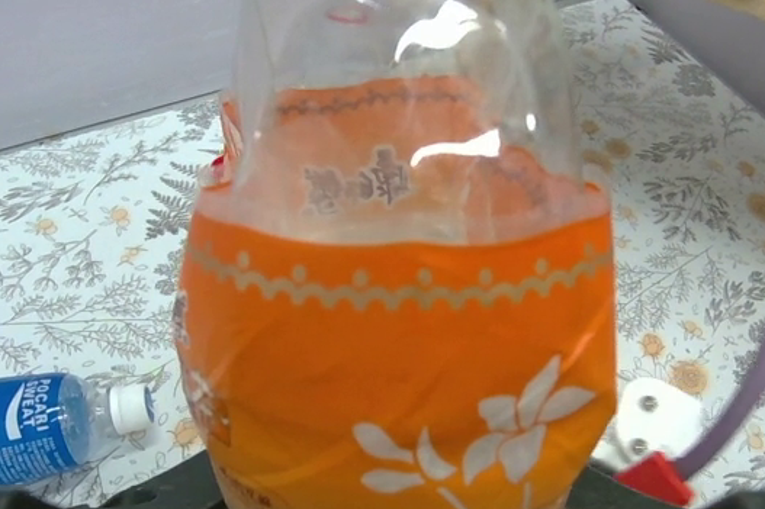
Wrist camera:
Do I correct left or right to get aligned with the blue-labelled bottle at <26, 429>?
left
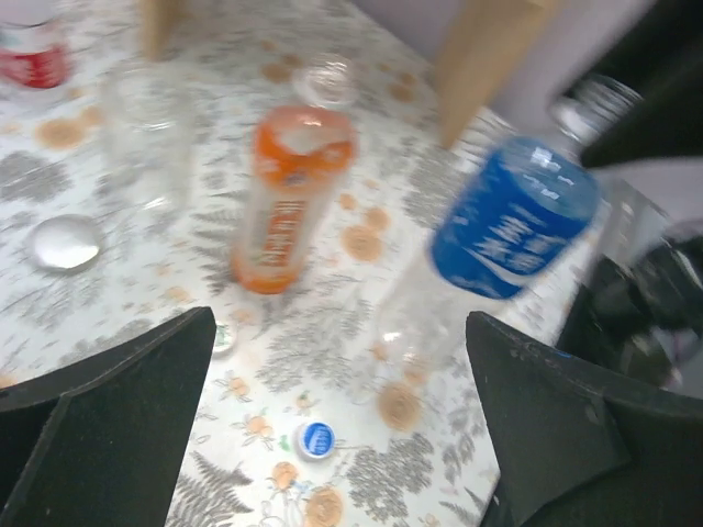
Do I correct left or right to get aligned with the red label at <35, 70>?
left
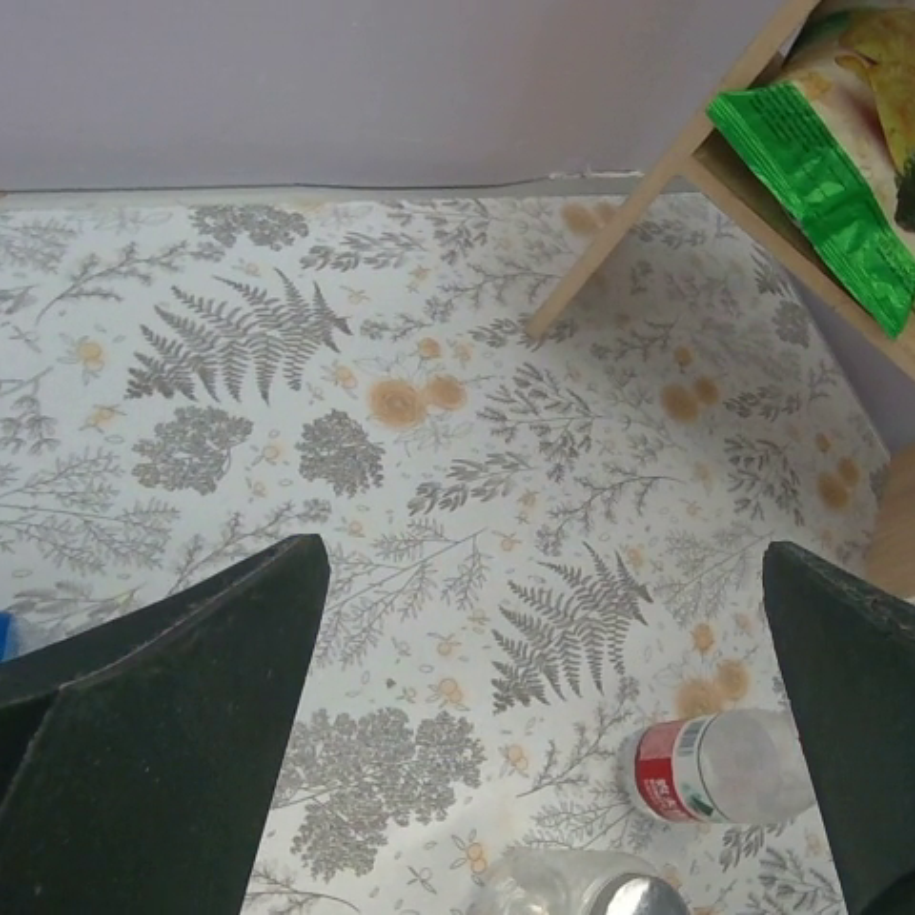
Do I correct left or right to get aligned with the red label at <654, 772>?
right
